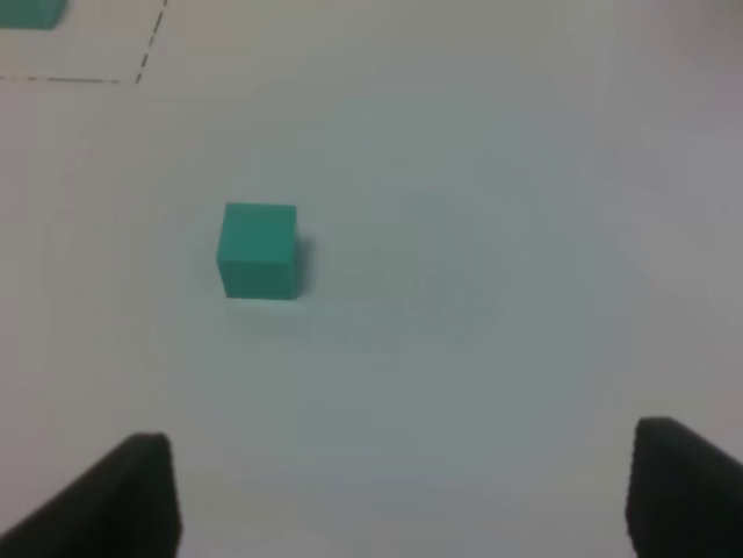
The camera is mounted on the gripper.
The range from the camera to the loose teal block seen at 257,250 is thirty-eight centimetres.
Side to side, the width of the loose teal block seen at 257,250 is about four centimetres.
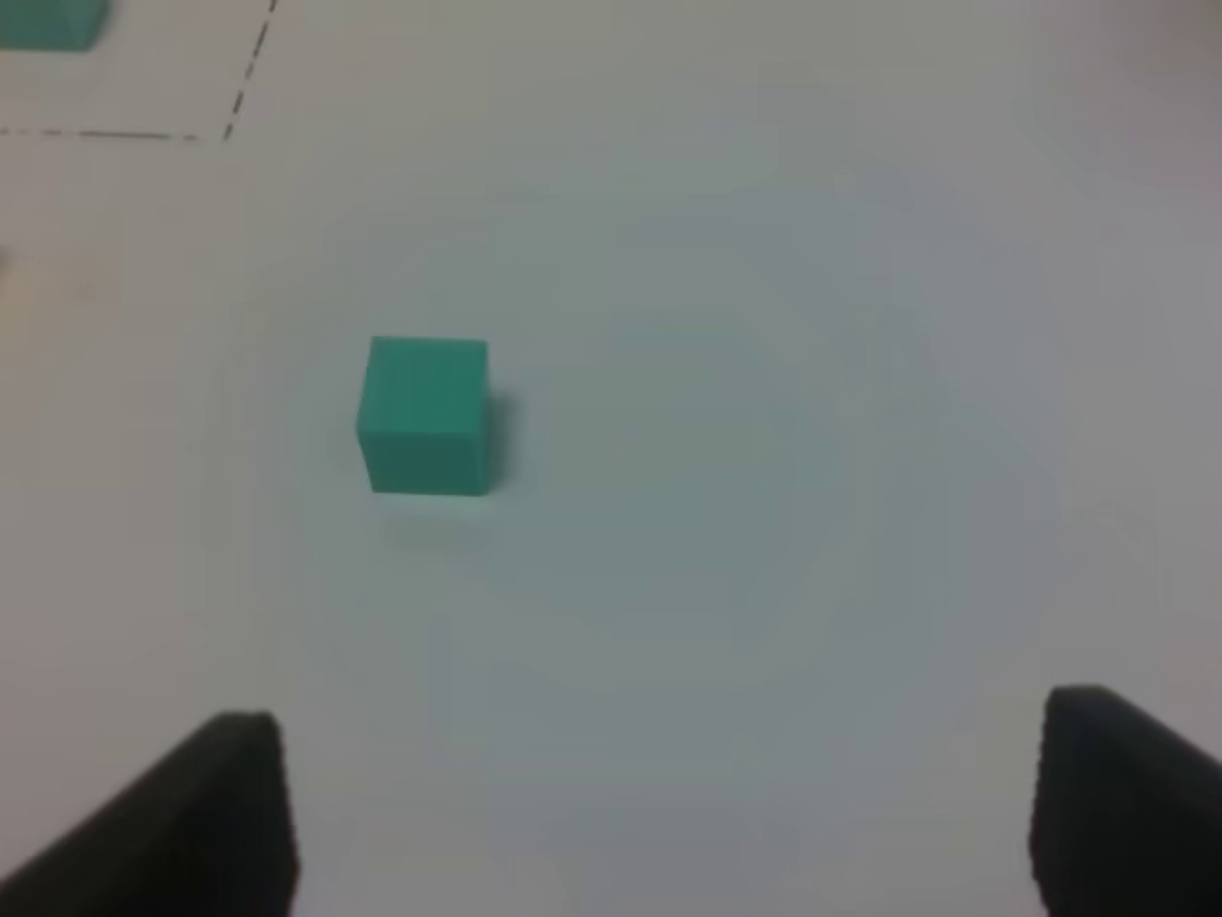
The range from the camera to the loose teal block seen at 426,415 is thirty-eight centimetres.
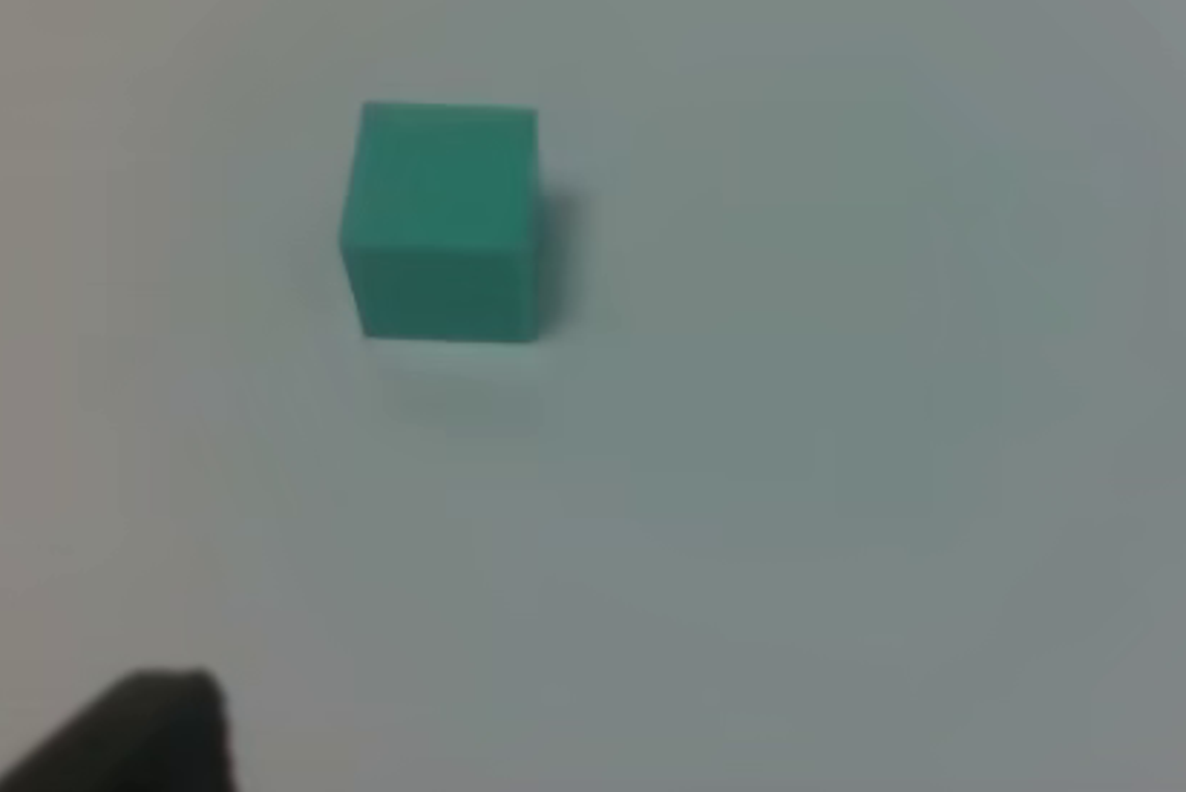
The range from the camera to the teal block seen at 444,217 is thirty-eight centimetres.
